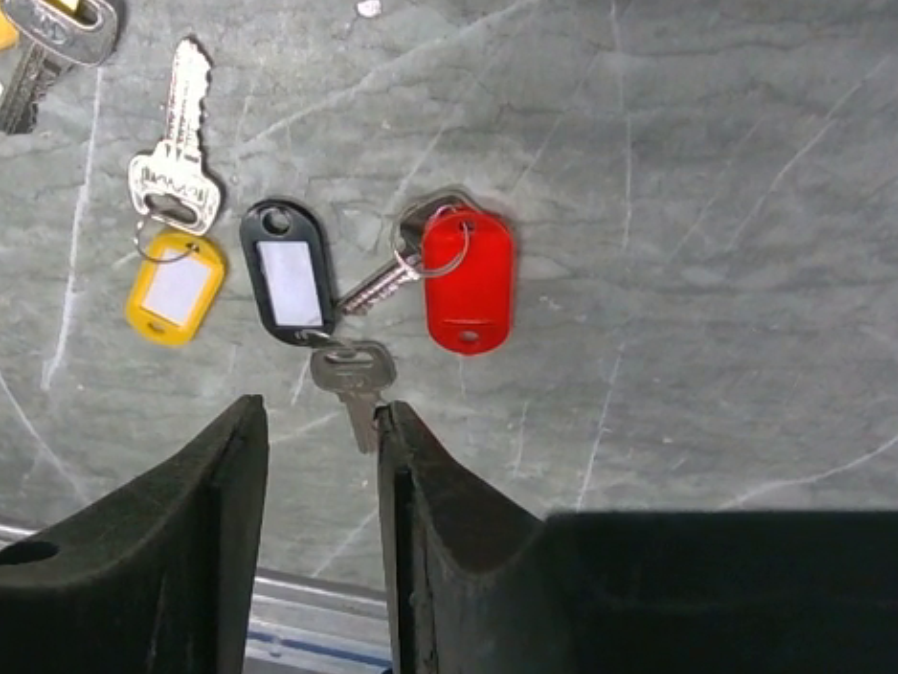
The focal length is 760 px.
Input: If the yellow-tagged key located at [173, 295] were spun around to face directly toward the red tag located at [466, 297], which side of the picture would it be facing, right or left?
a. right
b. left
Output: a.
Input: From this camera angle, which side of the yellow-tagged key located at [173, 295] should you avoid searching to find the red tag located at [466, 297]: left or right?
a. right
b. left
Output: b.
